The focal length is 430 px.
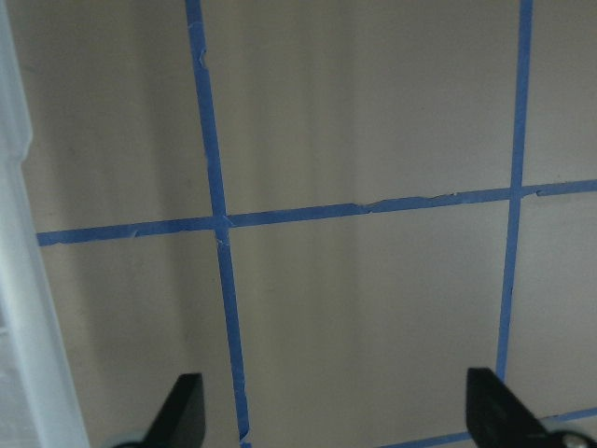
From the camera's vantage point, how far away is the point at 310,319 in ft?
1.179

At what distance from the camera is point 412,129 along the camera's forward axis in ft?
1.073

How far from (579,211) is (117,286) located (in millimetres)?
384

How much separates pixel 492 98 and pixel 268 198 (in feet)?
0.613

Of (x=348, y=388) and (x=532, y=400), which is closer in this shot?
(x=348, y=388)

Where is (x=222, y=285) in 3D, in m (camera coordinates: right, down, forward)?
(-0.061, 0.048, 0.339)

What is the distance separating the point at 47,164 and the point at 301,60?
0.619 feet

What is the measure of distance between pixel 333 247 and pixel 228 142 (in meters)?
0.115

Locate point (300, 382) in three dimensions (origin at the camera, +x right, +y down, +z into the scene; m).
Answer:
(0.000, 0.137, 0.375)

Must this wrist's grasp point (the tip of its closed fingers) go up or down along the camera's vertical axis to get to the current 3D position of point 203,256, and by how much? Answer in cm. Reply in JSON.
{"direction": "up", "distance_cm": 3.3}

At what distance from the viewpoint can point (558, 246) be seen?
1.235 ft

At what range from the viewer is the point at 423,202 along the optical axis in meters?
0.345

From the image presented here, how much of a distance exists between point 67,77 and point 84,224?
100 millimetres

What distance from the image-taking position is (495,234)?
363 millimetres

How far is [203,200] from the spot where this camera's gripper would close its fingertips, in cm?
19.4

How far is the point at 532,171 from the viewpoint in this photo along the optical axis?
352 mm

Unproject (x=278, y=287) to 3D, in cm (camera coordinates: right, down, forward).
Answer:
(-1.8, 5.0, 34.7)

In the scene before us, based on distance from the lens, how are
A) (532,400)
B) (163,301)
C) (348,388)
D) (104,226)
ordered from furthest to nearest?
(532,400)
(348,388)
(163,301)
(104,226)

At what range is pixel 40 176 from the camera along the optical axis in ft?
0.975

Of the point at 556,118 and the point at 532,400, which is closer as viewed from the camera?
the point at 556,118

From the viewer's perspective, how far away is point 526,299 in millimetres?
386

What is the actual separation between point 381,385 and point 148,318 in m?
0.209

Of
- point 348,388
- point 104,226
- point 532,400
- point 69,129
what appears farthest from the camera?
point 532,400

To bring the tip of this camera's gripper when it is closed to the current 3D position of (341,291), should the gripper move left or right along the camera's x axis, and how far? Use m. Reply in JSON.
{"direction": "right", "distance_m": 0.022}

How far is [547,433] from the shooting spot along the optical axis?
0.111 metres

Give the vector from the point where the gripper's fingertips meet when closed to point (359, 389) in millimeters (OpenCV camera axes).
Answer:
(41, 90, 226)

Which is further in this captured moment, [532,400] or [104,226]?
[532,400]
